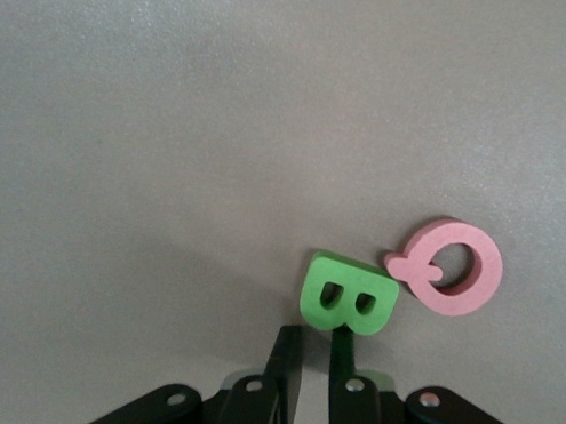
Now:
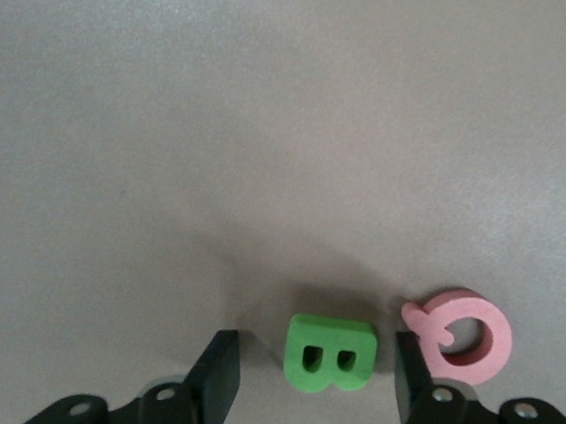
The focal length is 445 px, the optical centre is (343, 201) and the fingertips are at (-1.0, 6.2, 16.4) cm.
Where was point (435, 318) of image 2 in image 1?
[416, 257]
